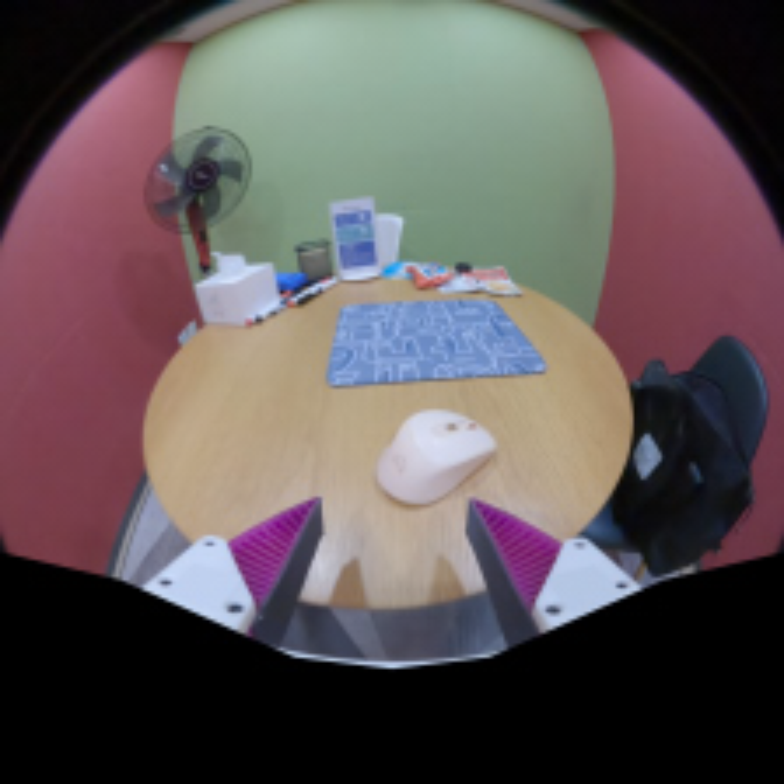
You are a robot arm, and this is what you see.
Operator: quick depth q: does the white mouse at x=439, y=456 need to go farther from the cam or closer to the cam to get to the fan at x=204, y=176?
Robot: Farther
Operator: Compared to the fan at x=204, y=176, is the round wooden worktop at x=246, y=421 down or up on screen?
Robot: Down
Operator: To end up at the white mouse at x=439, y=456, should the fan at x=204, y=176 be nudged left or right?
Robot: Right
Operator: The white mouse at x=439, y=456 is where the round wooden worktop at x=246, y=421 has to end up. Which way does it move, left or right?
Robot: Right
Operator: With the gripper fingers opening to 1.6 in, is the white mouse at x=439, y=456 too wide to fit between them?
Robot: Yes
